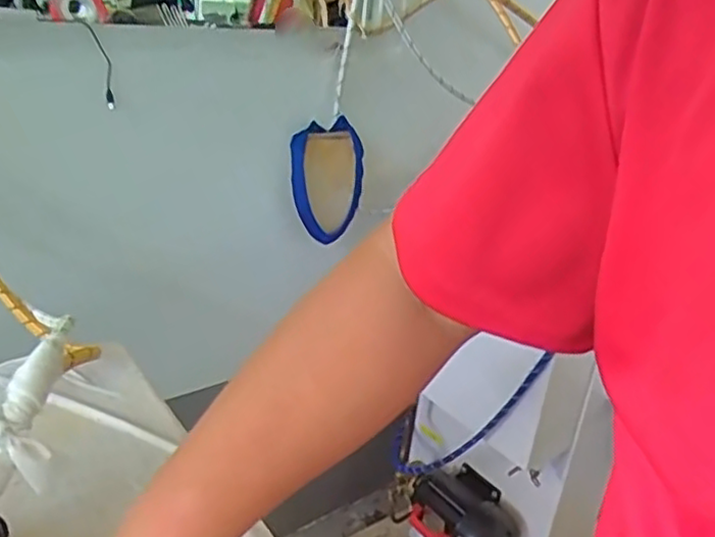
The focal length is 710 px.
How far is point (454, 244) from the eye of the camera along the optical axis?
1.124 ft

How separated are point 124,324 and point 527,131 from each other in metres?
1.287

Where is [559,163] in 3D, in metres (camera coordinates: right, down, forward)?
(0.085, -0.044, 0.295)

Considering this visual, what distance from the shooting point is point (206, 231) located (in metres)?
1.457

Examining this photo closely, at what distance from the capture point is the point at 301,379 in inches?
15.08

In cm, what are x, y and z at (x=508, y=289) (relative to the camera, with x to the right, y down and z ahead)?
(7.4, 1.0, 34.5)

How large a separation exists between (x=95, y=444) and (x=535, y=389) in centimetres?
77.2

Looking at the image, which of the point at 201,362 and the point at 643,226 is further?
the point at 201,362

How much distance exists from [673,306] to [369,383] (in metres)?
0.188

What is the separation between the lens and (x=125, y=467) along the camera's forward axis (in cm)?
61.3

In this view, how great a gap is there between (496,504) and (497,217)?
124.1 centimetres

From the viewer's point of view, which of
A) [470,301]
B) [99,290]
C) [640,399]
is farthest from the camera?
[99,290]

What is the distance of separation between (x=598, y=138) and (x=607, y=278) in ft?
0.182

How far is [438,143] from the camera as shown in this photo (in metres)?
1.457

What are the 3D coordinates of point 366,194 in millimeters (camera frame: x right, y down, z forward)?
(17, -140, 1341)

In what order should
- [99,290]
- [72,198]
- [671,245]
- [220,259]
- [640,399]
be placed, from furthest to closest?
1. [220,259]
2. [99,290]
3. [72,198]
4. [640,399]
5. [671,245]

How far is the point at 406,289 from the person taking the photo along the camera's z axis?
0.385 m

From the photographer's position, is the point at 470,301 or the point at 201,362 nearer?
the point at 470,301

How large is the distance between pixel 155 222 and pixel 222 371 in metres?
0.527

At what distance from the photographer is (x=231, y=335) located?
170.0 centimetres

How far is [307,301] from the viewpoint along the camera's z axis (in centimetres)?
40.5

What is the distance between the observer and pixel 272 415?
1.254 ft

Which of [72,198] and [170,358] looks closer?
[72,198]
